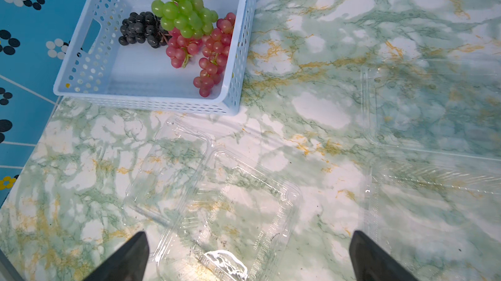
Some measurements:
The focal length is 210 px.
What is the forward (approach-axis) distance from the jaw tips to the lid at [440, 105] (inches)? approx. 7.3 in
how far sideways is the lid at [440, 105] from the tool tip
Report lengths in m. right by 0.250 m
